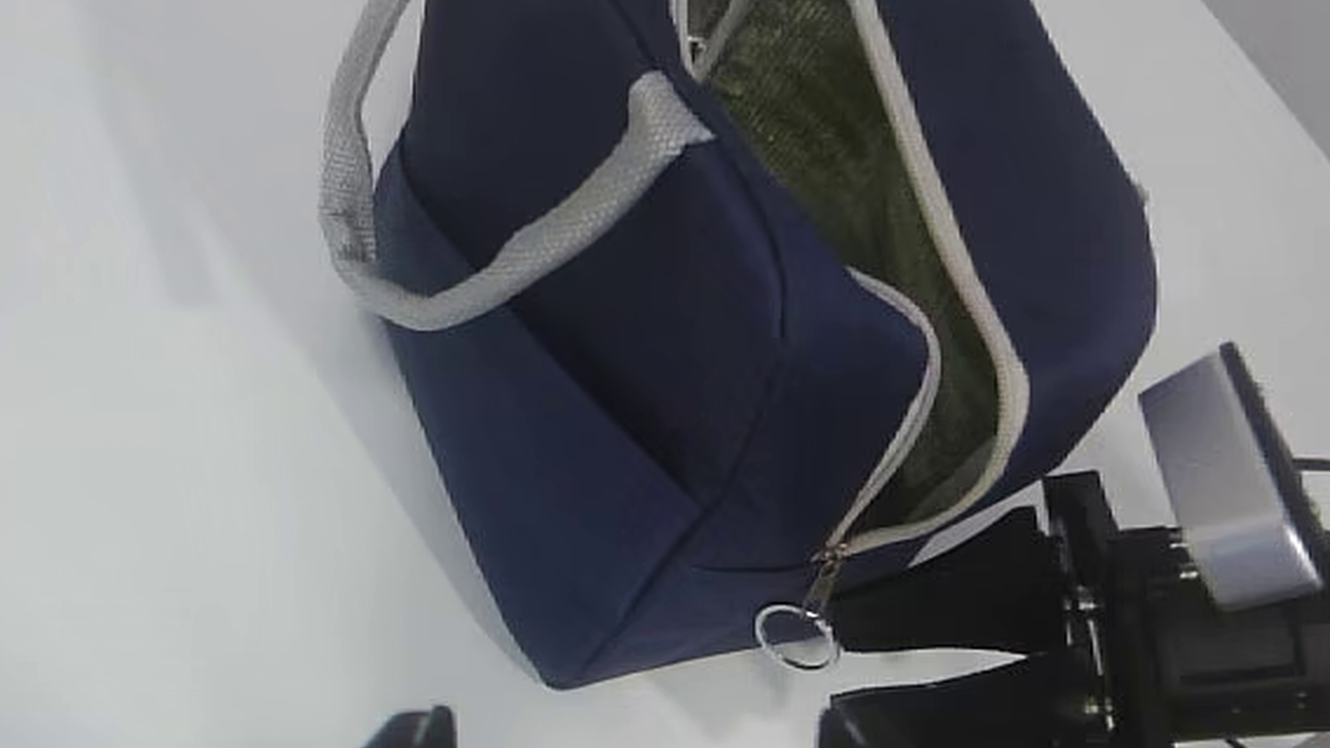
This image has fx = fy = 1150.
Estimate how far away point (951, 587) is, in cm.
36.3
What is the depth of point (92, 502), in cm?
38.8
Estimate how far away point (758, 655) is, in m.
0.45
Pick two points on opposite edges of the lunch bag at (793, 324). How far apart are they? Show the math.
Real size ≈ 20.8 cm
Opposite edges: (388, 324), (1152, 324)
Size in pixels = 1152 - 388 = 764 px
